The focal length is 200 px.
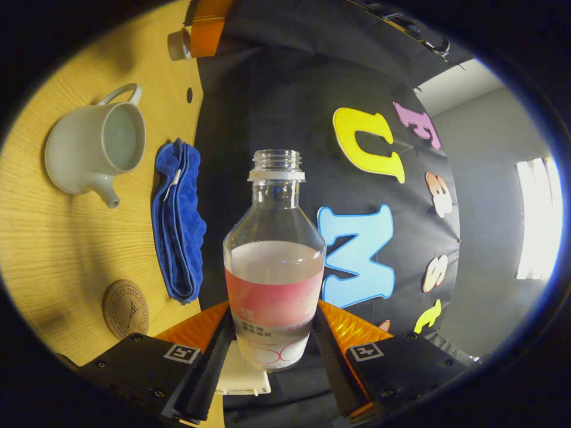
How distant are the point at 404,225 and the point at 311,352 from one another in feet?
2.068

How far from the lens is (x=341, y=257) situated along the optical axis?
0.541 metres

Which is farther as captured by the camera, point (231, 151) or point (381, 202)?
point (381, 202)

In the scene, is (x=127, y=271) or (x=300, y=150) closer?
(x=127, y=271)

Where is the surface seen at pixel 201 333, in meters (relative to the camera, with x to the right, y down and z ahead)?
(-0.045, 0.075, 0.078)

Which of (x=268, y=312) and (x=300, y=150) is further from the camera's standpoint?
(x=300, y=150)

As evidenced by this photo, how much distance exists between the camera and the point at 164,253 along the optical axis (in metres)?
0.259

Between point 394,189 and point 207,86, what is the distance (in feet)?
2.590

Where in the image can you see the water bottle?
(274, 267)

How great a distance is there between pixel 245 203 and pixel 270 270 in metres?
0.445

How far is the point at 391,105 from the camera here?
0.606 m

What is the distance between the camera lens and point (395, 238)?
62.0 cm

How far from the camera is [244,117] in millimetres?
517

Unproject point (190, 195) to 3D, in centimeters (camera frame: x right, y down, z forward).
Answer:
(-19.6, -4.4, 36.1)

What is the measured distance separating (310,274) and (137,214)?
24.9 cm

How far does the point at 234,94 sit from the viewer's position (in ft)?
1.601

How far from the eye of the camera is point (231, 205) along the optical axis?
49.6 centimetres

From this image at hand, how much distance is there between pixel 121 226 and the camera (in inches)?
6.41
